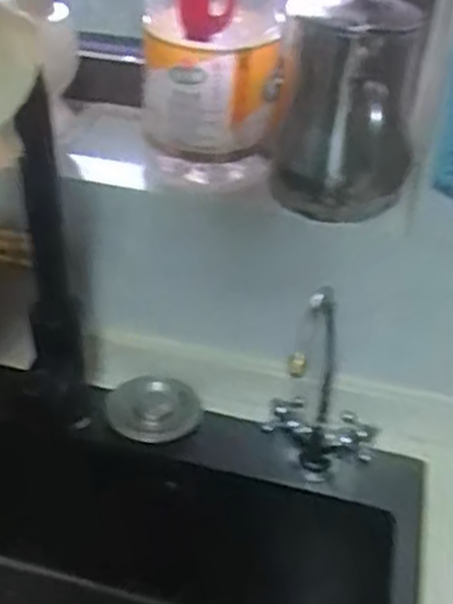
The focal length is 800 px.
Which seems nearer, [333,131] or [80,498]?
[333,131]

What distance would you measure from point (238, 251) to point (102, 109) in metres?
0.195

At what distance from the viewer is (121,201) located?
68.1 centimetres

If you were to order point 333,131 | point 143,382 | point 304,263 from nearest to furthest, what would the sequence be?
point 333,131, point 304,263, point 143,382

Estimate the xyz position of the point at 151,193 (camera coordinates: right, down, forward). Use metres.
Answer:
(-0.064, -0.092, 0.671)

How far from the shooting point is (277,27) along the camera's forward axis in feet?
1.971

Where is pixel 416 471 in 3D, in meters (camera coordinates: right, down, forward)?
(0.161, 0.144, 0.686)

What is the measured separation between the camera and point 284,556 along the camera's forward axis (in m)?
0.715

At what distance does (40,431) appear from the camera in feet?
2.307

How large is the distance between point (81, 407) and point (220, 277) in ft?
0.537

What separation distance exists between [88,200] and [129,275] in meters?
0.078

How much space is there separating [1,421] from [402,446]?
358mm

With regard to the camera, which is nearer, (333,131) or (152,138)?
(333,131)

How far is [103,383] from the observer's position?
0.753 meters

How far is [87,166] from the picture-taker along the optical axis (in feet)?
2.637

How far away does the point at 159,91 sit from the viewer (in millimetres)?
632

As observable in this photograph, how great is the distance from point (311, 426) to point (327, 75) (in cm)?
28.0

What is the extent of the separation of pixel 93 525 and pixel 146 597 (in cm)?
8.8

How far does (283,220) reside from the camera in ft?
2.158

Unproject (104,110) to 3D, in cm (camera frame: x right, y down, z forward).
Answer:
(-11.4, -17.9, 74.0)

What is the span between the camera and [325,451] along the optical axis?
2.162ft

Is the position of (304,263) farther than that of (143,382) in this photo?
No

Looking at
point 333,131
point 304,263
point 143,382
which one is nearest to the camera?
point 333,131
